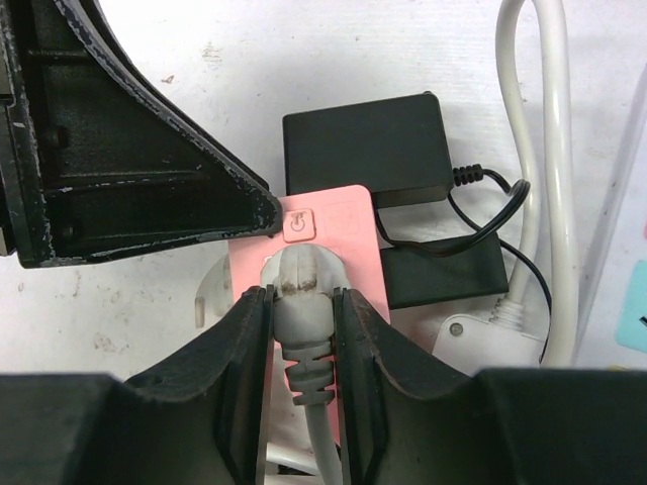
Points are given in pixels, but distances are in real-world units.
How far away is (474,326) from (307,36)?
206mm

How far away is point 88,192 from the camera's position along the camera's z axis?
138 mm

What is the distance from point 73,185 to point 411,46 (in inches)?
7.90

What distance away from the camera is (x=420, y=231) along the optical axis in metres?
0.234

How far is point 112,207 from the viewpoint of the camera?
144 millimetres

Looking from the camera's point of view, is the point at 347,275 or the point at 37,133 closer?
the point at 37,133

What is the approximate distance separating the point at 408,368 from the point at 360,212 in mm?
96

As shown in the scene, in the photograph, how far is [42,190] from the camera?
127 millimetres

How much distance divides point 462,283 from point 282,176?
0.135 m

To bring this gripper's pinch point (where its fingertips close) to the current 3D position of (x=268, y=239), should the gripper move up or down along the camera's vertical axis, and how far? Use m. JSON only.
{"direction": "up", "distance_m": 0.019}

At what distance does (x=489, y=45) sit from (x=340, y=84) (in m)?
0.085

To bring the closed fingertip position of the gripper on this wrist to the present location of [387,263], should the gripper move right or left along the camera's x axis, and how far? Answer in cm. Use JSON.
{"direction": "right", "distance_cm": 3.4}

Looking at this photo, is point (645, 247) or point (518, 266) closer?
point (645, 247)

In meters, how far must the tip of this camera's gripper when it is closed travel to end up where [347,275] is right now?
0.023

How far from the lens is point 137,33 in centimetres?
33.9

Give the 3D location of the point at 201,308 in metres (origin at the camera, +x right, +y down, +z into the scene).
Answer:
(-0.057, 0.031, 0.204)

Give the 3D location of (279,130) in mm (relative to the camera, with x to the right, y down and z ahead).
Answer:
(-28, -70, 276)

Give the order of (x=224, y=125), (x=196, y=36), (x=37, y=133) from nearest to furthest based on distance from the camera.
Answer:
(x=37, y=133) < (x=224, y=125) < (x=196, y=36)

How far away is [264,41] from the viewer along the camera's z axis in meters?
0.293

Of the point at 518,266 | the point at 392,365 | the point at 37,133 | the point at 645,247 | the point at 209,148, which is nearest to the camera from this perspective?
the point at 392,365

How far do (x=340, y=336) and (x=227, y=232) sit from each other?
63 mm

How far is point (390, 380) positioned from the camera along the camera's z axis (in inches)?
2.38

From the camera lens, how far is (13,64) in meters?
0.116

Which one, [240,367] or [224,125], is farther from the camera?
[224,125]

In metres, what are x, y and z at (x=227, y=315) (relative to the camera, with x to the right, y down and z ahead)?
(-0.024, 0.019, 0.112)

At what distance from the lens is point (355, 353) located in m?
0.092

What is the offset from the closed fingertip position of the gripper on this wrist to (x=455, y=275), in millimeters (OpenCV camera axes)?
(60, -5, 29)
